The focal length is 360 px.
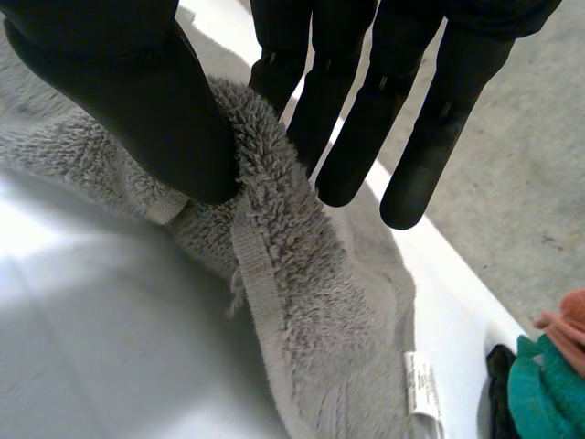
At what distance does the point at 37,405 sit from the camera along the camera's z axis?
107 millimetres

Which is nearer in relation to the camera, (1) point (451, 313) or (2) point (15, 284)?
(2) point (15, 284)

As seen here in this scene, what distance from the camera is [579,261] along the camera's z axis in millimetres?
482

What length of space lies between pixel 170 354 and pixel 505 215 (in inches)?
20.65

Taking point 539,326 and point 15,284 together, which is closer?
point 15,284

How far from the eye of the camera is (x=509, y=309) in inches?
20.99

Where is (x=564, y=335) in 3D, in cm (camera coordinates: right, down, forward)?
(21.6, 9.3, 27.9)

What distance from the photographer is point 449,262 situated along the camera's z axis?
0.492m

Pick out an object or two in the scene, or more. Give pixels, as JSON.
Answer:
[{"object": "white label", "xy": [421, 380]}]

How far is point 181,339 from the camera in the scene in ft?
0.489

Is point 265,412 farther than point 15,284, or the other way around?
point 265,412

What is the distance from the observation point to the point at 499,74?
49.7 centimetres

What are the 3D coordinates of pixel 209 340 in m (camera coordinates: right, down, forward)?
(-0.035, 0.054, 0.157)

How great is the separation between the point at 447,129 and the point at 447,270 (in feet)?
1.273

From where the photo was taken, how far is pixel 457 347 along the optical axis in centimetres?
32.0

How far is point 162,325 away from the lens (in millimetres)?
148

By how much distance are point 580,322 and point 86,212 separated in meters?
0.353

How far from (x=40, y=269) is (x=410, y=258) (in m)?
0.348
